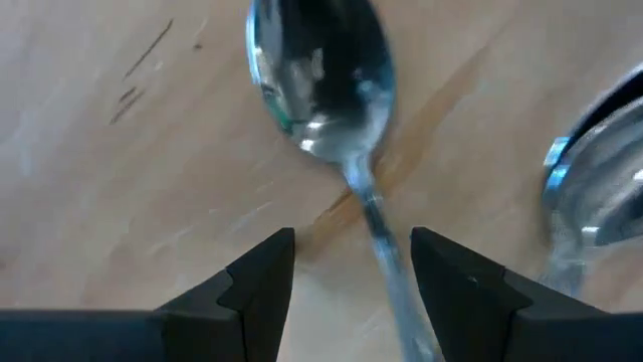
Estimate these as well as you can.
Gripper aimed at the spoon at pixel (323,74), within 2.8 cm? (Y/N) N
